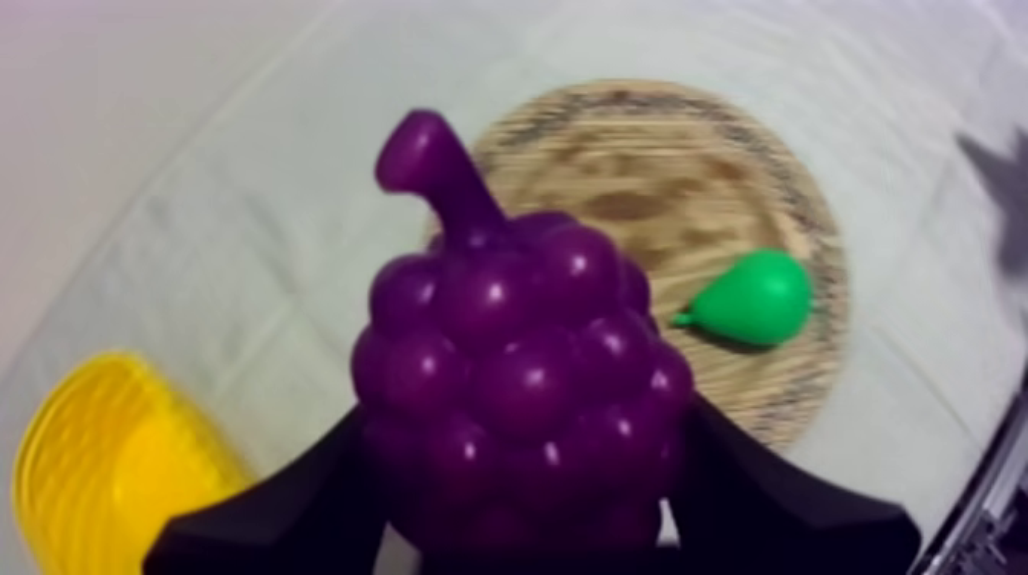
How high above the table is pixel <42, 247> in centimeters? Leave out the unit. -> 5.5
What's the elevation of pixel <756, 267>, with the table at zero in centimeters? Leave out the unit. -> 5.7
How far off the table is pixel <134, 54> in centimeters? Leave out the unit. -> 11.6
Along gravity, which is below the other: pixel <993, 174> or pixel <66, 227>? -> pixel <993, 174>
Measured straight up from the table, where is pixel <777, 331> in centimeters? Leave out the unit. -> 4.7
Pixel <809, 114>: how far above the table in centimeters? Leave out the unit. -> 0.0
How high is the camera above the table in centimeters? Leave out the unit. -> 42.4
